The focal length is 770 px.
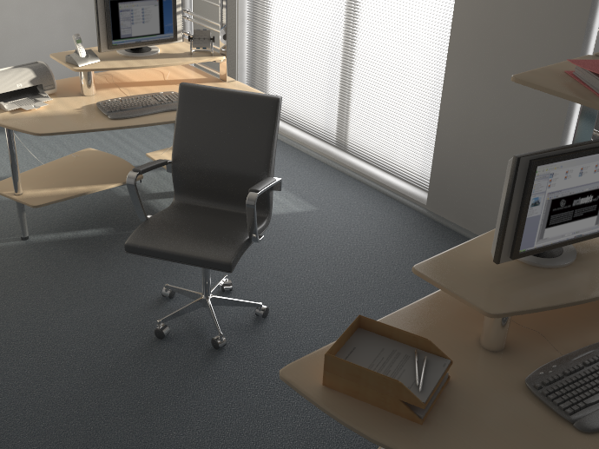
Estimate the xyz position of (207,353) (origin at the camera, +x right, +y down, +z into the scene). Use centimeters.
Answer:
(-41, 58, 349)

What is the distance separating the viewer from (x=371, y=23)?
479 cm

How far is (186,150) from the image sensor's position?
357 centimetres

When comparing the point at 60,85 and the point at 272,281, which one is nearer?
the point at 272,281

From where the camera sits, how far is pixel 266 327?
12.1 ft

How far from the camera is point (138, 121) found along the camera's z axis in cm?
396

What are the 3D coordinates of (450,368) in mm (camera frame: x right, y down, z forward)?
(454, 434, 2316)

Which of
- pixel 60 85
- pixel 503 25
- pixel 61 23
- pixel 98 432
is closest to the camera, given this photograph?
pixel 98 432

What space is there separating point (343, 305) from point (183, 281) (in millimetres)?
836

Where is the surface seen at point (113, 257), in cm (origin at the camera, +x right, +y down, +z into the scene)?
(-101, 18, 417)

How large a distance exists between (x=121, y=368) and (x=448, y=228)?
2178 mm

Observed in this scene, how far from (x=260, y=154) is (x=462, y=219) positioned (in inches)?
63.4

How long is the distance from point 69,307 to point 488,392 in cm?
225

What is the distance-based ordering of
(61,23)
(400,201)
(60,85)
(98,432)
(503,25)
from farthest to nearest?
(61,23) → (400,201) → (60,85) → (503,25) → (98,432)

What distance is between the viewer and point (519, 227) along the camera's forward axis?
95.1 inches

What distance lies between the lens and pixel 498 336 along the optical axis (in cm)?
237

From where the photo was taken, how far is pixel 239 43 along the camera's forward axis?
19.2ft

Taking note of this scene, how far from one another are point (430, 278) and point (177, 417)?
4.19ft

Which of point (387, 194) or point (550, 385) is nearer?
point (550, 385)

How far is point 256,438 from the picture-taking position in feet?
9.97

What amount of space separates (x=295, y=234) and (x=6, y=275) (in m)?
1.58

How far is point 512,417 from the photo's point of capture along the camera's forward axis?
2.14m

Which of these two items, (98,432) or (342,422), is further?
(98,432)
